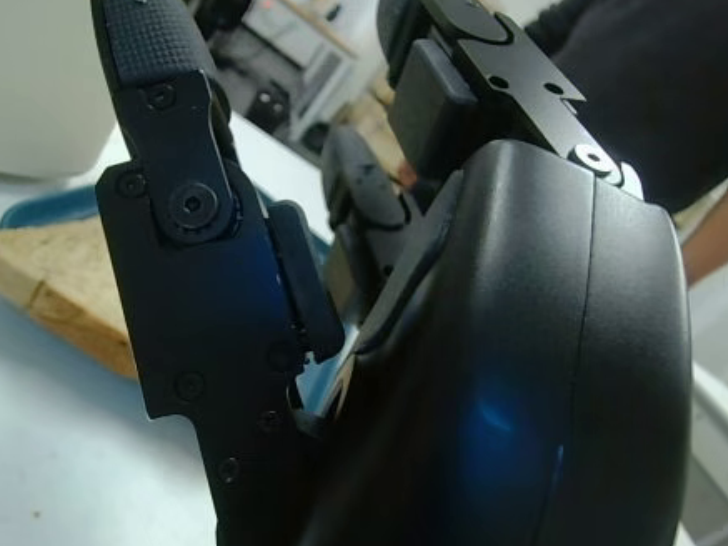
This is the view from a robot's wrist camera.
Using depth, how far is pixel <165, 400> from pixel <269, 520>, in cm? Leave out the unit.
2.3

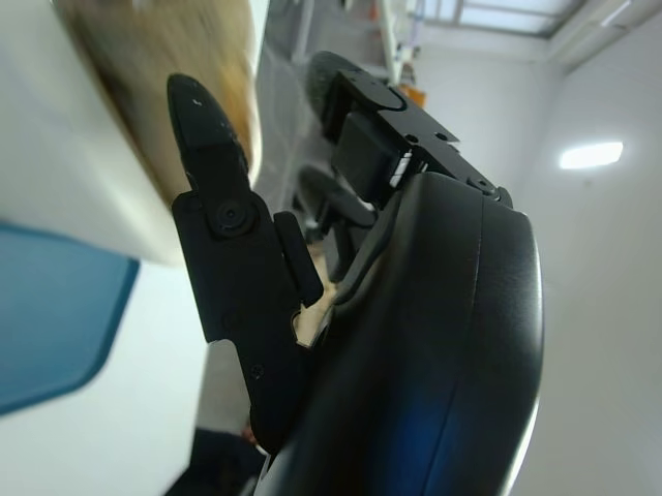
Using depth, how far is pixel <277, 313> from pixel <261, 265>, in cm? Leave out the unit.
1.2

